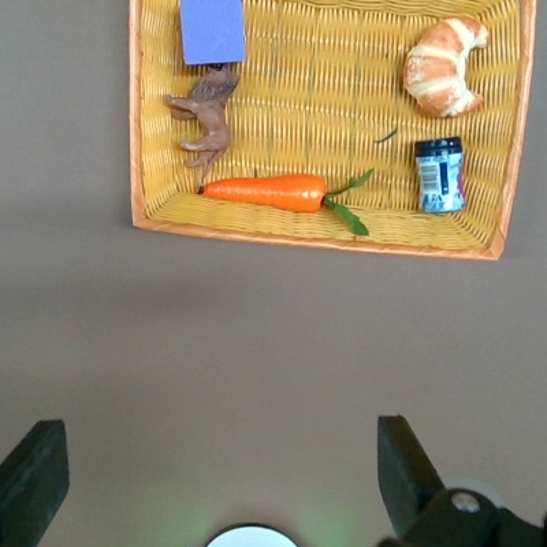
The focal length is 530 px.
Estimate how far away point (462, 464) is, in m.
0.67
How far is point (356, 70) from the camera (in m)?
0.57
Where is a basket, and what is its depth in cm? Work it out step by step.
Position in the image: (320, 107)
Endpoints: (130, 82), (525, 116)
Apparent size = sqrt((525 - 130)^2 + (116 - 82)^2) = 396 px
True size ≈ 39.4 cm
Depth = focal length * true size / apparent size = 530 * 39.4 / 396 = 52.7 cm
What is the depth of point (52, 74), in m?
0.58
